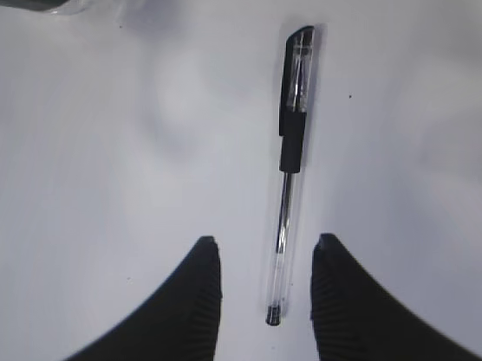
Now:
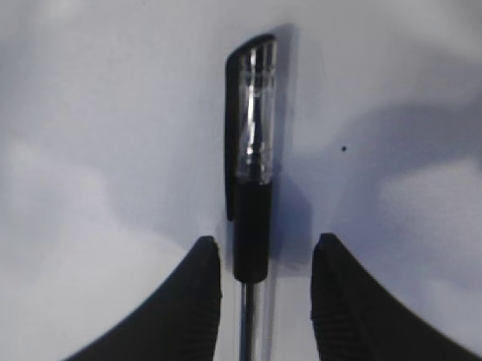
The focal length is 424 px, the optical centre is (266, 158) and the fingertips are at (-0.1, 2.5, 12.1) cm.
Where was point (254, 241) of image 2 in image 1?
[294, 146]
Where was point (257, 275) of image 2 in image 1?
[294, 169]
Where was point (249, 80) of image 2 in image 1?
[298, 51]
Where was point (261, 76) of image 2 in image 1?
[305, 48]
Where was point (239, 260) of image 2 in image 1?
[284, 158]
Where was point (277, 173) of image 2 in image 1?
[310, 110]
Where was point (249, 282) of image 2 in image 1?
[288, 172]
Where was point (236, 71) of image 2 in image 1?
[291, 45]
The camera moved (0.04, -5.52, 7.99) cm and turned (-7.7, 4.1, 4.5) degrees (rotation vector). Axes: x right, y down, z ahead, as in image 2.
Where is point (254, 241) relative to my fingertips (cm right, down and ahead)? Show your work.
Same point in image 1: (294, 146)
Lens distortion: small
With the camera's turn undone = (294, 146) rotated by (7.7, -4.1, -4.5) degrees = (260, 88)
Parallax in y = 88 - 241 = -153 px
Pixels from centre = 88 - 158 = -70 px
Depth = (focal length * move down - pixels from centre * move ahead) / parallax = (424 * (-5.52) - (-70) * 7.99) / (-153) = (-2340.48 - (-559.3)) / (-153) = -1781.18 / (-153) = 11.6 cm
Right of the camera = (x - centre x) * depth / focal length = (254 - 266) * 11.6 / 424 = -0.3 cm
Down from the camera = (y - centre y) * depth / focal length = (241 - 158) * 11.6 / 424 = 2.3 cm
From the fingertips = (right, down, depth) - fingertips = (-0.3, 2.3, 11.6) - (-0.1, 2.5, 12.1) = (-0.2, -0.2, -0.5) cm
Would the fingertips close on that exact spot? yes
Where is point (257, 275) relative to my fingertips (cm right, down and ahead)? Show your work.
Same point in image 1: (294, 169)
Lens distortion: small
With the camera's turn undone = (294, 169) rotated by (7.7, -4.1, -4.5) degrees = (262, 111)
Parallax in y = 111 - 275 = -164 px
Pixels from centre = 111 - 158 = -47 px
Depth = (focal length * move down - pixels from centre * move ahead) / parallax = (424 * (-5.52) - (-47) * 7.99) / (-164) = (-2340.48 - (-375.53)) / (-164) = -1964.95 / (-164) = 12.0 cm
Right of the camera = (x - centre x) * depth / focal length = (257 - 266) * 12.0 / 424 = -0.3 cm
Down from the camera = (y - centre y) * depth / focal length = (275 - 158) * 12.0 / 424 = 3.3 cm
From the fingertips = (right, down, depth) - fingertips = (-0.3, 3.3, 12.0) - (-0.1, 2.5, 12.1) = (-0.2, 0.8, -0.1) cm
Would the fingertips close on that exact spot? yes
